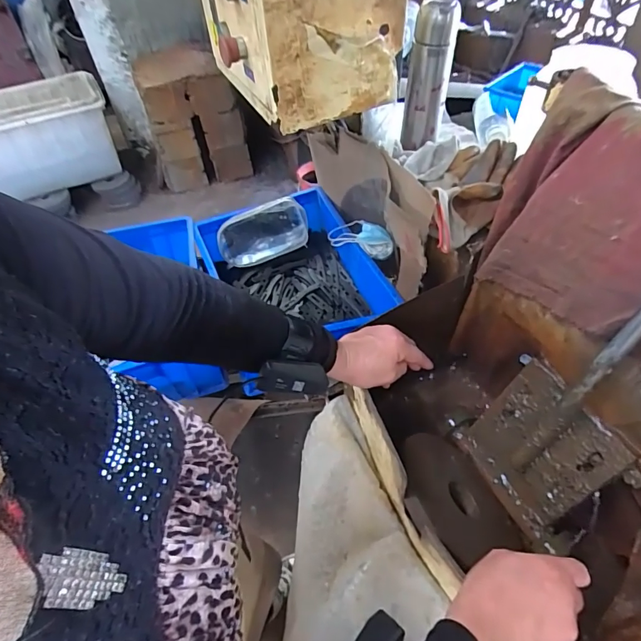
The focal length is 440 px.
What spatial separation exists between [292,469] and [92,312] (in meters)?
1.183

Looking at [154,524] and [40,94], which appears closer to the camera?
[154,524]

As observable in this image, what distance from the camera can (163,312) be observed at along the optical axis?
0.343 metres

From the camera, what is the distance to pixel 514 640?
338mm

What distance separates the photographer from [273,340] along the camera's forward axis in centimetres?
45.1

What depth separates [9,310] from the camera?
0.206 meters

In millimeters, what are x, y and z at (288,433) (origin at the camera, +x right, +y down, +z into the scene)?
(-103, 364, 1408)

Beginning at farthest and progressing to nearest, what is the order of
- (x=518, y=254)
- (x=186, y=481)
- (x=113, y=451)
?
1. (x=518, y=254)
2. (x=186, y=481)
3. (x=113, y=451)

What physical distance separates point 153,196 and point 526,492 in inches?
90.36

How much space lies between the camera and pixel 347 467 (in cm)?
60.5

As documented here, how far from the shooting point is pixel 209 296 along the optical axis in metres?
0.388

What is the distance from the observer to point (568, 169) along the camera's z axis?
1.667 ft

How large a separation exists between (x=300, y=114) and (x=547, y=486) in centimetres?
58.7

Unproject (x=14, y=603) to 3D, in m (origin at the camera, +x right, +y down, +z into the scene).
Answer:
(-0.113, 0.104, 0.161)

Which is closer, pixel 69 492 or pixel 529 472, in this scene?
pixel 69 492

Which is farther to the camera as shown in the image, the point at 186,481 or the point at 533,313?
the point at 533,313

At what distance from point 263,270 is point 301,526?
529 mm

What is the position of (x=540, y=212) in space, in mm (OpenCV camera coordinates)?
(262, -129, 521)

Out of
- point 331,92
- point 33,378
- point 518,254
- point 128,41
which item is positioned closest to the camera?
point 33,378

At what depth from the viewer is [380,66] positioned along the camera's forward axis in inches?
24.22

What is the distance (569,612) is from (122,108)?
2.716 metres

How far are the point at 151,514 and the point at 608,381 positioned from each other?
46.9cm

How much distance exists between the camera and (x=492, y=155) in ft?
2.217
